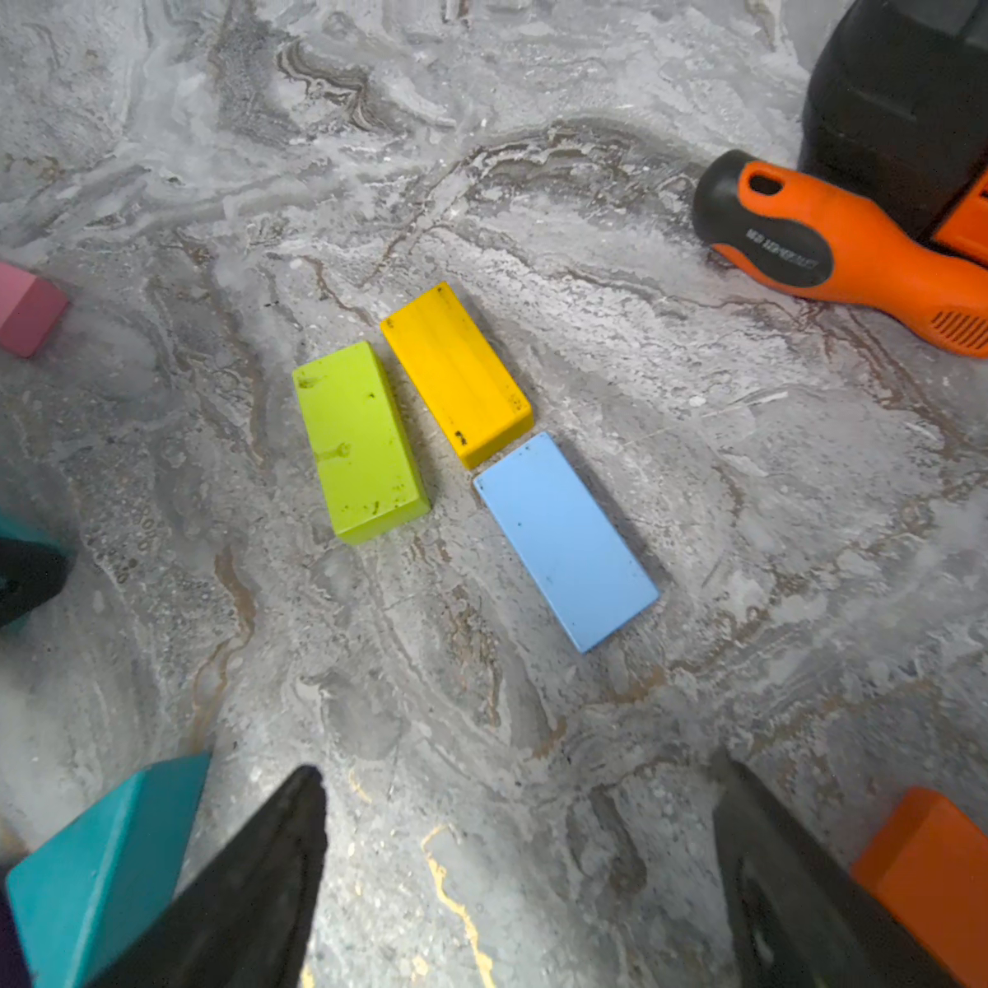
finger alignment to the yellow-green block near column 361, row 439 (mm; positive means left and down)	[55, -18]
end effector lateral offset to the light blue block near column 566, row 538 (mm; use signs: + is left)	-12
end effector to the light blue block near column 566, row 538 axial (mm)	80
the orange block near column 972, row 899 ahead of fingertips along the gripper's axis (mm)	15
approach-axis distance from the fingertips to the yellow block near column 454, row 377 (mm)	121
fingertip-to-orange-handled screwdriver lateral offset (mm; use signs: + is left)	-106
hand lateral shift for the orange block near column 972, row 899 (mm; positive means left)	-107
